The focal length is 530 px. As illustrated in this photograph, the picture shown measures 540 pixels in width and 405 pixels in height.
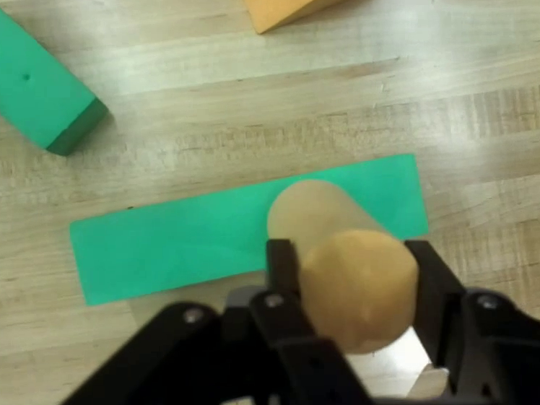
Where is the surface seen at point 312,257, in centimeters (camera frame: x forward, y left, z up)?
(15.2, -1.2, -1.6)

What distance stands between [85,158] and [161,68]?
0.065 metres

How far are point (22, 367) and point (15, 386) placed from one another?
0.011 m

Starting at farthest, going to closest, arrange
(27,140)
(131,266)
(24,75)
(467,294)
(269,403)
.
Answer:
(27,140), (24,75), (131,266), (467,294), (269,403)

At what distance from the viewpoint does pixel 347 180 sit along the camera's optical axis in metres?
0.229

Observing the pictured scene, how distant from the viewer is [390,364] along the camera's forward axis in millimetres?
309

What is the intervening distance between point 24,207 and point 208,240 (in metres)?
0.128

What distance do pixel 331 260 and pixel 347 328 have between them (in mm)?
20

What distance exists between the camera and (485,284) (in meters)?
0.317

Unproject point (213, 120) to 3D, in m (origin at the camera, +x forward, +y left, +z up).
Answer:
(0.299, 0.032, 0.046)

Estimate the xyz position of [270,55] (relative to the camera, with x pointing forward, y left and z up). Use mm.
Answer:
(303, 0, 83)

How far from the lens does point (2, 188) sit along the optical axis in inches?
11.26

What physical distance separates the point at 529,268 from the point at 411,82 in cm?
13.2

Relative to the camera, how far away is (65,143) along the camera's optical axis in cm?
27.1

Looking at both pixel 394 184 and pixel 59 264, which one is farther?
pixel 59 264

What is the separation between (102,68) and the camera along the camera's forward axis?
0.957 ft

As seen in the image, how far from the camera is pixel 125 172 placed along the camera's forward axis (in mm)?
293

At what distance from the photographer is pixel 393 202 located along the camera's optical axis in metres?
0.231

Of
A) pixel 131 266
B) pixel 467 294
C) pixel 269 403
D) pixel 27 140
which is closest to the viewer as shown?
pixel 269 403

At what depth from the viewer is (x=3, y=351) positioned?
286 millimetres

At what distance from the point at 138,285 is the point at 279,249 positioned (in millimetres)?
88

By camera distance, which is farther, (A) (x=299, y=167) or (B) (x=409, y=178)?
(A) (x=299, y=167)

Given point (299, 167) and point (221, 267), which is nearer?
point (221, 267)
